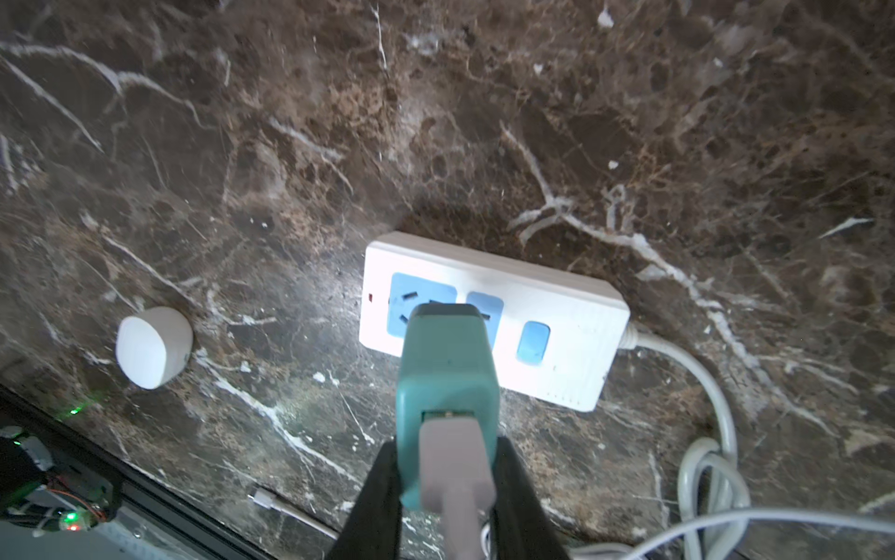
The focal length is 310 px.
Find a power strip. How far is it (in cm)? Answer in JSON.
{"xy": [554, 316], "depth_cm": 14.6}
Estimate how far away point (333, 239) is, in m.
0.19
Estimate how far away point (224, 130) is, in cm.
18.7
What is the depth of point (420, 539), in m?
0.06
